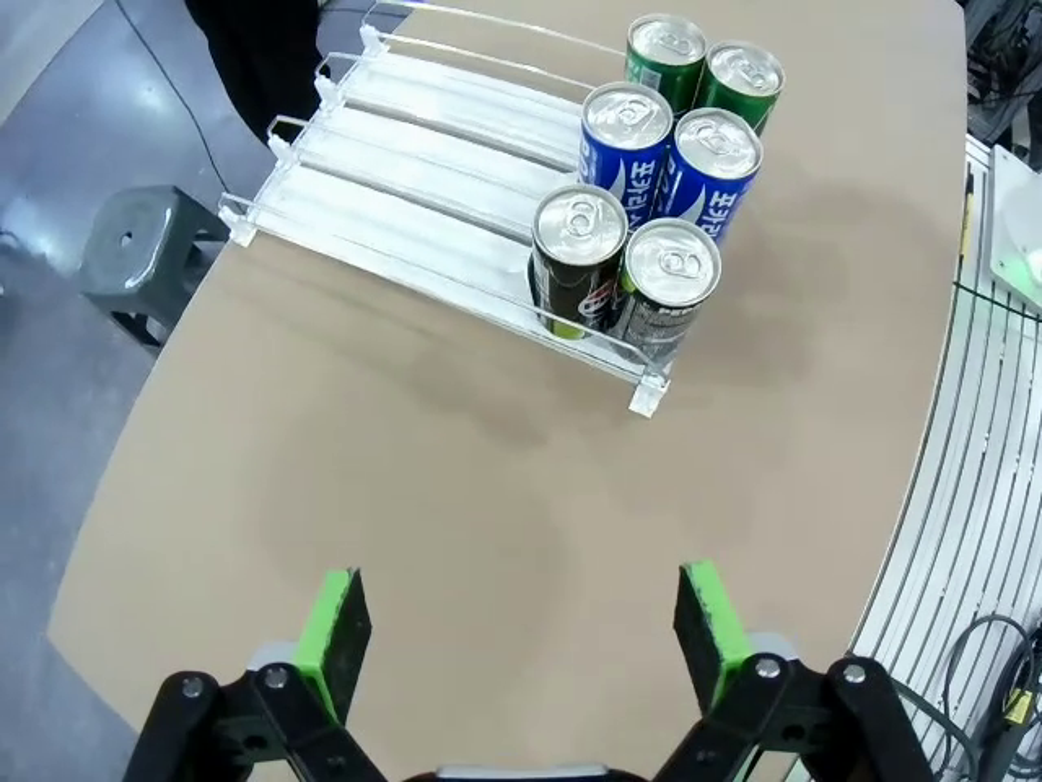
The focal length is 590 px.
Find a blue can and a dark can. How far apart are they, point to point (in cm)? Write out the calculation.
Blue can: at (627, 121), depth ≈ 30.3 cm
Dark can: at (580, 227), depth ≈ 30.8 cm
Gap across the image ≈ 7.0 cm
Depth gap = 30.8 - 30.3 = 0.5 cm
Straight-line distance = √(gap across the image² + depth gap²) = √(7.0² + 0.5²) = 7.0 cm
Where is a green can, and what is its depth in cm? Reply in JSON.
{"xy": [663, 44], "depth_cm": 31.9}
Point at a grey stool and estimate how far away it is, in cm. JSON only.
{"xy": [142, 267], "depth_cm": 99.0}
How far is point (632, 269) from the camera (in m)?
0.300
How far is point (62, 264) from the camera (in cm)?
150.0
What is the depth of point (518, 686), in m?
0.365
